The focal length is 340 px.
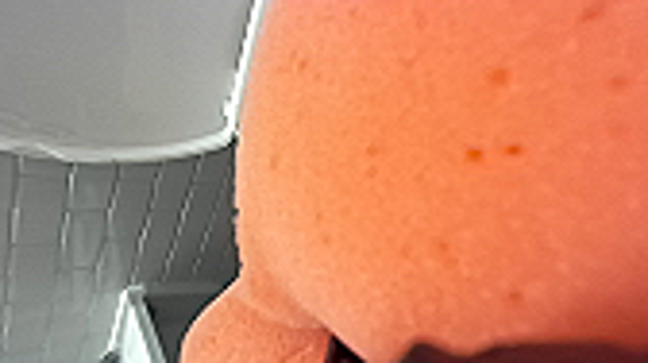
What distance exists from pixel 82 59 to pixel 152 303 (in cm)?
73.0

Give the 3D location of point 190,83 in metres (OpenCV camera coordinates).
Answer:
(-0.150, -0.123, 0.407)

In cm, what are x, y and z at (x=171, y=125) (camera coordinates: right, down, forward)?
(-17.6, -7.3, 41.3)

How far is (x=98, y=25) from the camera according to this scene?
34.5cm

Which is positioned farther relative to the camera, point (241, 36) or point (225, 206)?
point (225, 206)

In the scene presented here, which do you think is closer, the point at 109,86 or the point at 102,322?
the point at 109,86

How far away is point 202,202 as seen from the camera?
0.851m

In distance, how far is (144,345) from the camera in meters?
0.751

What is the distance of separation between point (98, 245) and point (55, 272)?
0.101 metres

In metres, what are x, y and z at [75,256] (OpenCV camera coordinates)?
(-0.533, 0.161, 0.744)

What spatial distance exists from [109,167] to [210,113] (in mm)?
373

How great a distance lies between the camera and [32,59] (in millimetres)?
333

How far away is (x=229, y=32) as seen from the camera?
40.3 centimetres

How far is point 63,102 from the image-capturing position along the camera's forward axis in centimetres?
35.6

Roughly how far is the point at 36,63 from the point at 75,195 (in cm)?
42.1

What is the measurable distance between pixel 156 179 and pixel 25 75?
42.7cm

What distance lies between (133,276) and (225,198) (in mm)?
304

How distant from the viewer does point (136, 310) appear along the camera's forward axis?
0.814 meters

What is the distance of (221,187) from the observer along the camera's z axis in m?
0.860

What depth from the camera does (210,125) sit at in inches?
17.07

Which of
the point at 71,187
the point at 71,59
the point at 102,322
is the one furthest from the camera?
the point at 102,322

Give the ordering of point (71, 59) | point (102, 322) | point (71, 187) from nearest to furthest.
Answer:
point (71, 59), point (71, 187), point (102, 322)

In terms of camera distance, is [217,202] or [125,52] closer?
[125,52]
